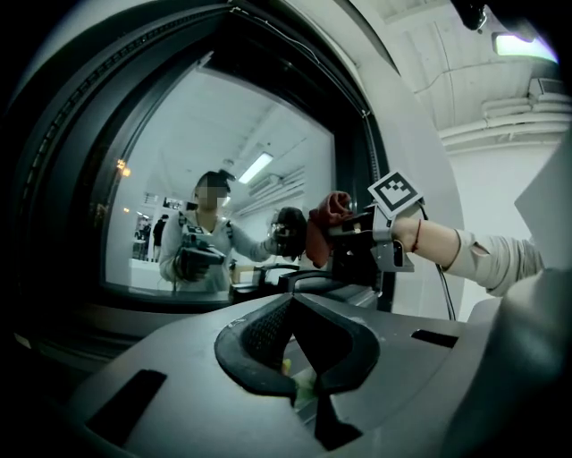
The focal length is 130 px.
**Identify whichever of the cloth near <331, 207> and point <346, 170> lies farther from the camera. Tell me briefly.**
point <346, 170>

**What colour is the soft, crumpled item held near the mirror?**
It is dark red.

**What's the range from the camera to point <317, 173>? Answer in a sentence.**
It's 68.1 centimeters away.

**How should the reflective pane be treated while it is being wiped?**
Wipe it with light, even pressure and keep hard gripper parts from scratching it.

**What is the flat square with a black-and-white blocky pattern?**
It is a fiducial marker, a printed tag that cameras use for tracking.

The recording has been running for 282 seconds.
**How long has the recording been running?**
It has been running for 282 seconds.

